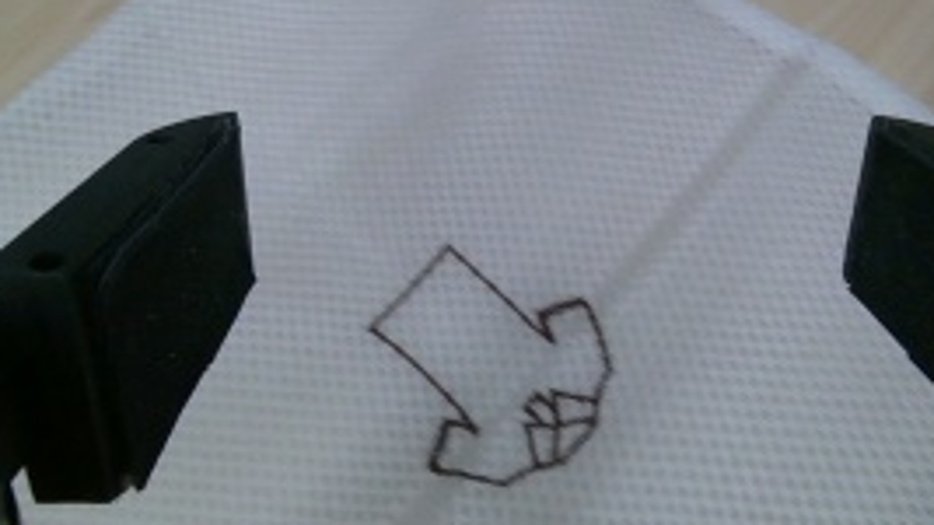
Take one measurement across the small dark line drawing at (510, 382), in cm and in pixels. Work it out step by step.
Real size ~ 6.7 cm
Edge pixels: (453, 247), (546, 466)
Size in the image = sqrt((546 - 453)**2 + (466 - 247)**2) = 238 px
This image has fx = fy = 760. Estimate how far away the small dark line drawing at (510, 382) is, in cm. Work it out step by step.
Depth = focal length * real size / size in the image = 760 * 6.7 / 238 = 21.4 cm
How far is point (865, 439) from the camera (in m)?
0.202
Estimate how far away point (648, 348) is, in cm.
21.6
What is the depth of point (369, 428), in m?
0.209
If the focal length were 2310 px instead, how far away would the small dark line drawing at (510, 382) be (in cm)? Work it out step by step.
Depth = focal length * real size / size in the image = 2310 * 6.7 / 238 = 65.0 cm
